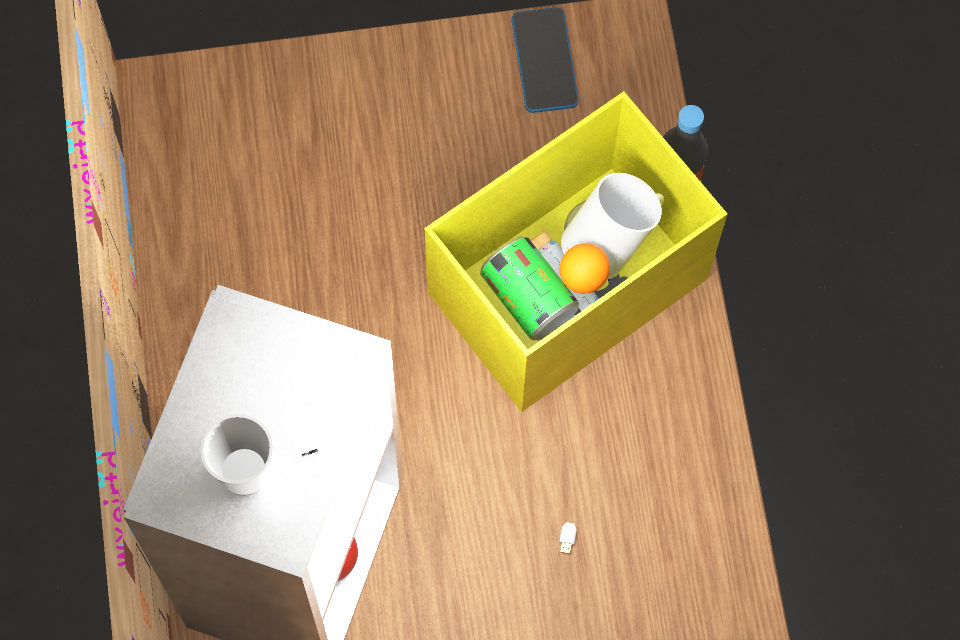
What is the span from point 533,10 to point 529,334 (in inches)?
20.40

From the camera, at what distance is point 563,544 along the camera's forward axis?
2.73 meters

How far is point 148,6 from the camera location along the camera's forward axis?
12.068ft

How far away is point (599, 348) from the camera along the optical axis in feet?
9.12

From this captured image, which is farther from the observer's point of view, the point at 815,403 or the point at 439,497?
the point at 815,403

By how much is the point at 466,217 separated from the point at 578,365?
0.25m

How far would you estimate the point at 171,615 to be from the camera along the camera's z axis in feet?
8.86

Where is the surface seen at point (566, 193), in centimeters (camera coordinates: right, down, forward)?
(11.1, -16.3, 286.0)

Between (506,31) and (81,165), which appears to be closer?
(81,165)

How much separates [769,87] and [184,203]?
45.92 inches

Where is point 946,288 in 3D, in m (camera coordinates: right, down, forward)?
(0.739, -0.050, 3.523)

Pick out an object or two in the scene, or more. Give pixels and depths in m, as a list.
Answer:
- can (529, 288): 2.667 m
- mug (616, 219): 2.780 m

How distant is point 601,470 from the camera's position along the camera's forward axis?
276.6 centimetres

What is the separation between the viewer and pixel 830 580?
3364 millimetres

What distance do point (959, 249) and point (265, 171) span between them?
1232 mm

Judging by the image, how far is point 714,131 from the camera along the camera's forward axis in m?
3.61

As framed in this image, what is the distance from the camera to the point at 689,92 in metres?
3.63
